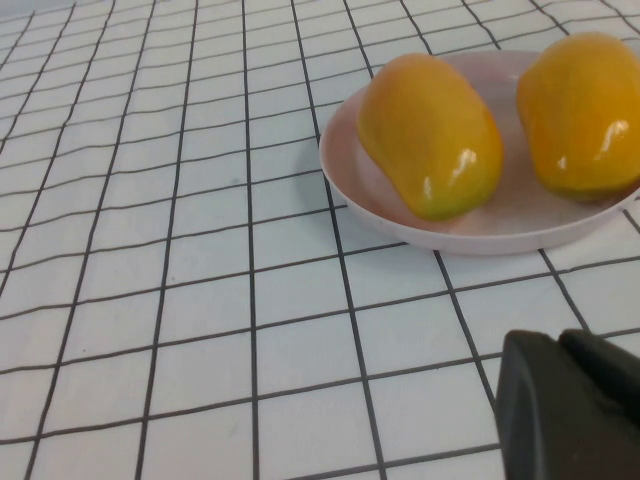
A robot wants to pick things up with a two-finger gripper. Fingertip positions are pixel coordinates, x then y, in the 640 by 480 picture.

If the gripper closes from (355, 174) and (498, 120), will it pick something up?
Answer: Yes

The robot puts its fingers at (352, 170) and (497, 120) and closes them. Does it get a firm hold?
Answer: Yes

